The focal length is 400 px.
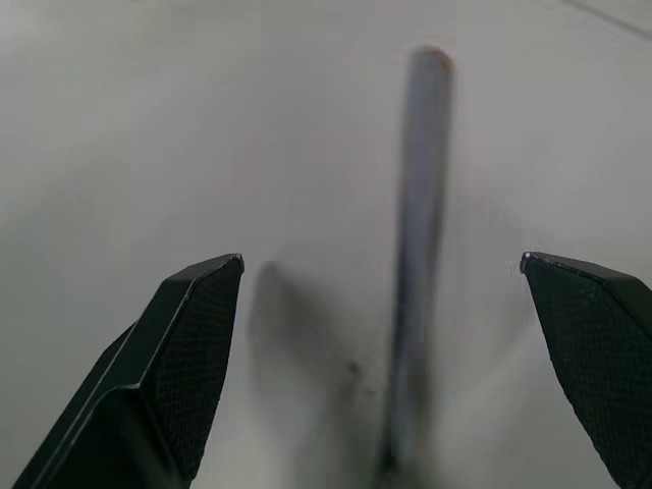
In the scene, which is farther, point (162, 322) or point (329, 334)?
point (329, 334)

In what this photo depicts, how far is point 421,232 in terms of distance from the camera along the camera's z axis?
11.6 cm

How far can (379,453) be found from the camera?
3.76 inches

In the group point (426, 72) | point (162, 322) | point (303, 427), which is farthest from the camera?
point (426, 72)

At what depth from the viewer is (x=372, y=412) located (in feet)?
0.32

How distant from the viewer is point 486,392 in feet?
0.32

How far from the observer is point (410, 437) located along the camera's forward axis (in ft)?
0.32

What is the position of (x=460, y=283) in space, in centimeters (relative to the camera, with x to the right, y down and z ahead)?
(3.8, 1.1, 10.9)

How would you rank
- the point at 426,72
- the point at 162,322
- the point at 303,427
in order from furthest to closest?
the point at 426,72 > the point at 303,427 > the point at 162,322

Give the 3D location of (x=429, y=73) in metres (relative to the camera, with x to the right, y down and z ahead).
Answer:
(0.038, -0.060, 0.138)

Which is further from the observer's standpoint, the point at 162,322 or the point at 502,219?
the point at 502,219

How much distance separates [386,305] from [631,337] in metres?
0.06

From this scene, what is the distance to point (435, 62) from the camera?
14.0 centimetres

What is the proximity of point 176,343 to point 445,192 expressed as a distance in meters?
0.09

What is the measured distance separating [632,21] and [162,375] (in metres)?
0.20

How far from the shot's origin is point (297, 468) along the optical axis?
94mm

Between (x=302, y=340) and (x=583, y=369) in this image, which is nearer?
(x=583, y=369)

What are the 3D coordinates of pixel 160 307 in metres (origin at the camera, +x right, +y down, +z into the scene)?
(-0.027, 0.011, 0.067)

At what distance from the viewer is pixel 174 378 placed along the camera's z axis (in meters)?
0.06

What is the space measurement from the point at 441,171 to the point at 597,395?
0.07m

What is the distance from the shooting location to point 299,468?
94mm

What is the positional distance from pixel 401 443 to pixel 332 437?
0.02m
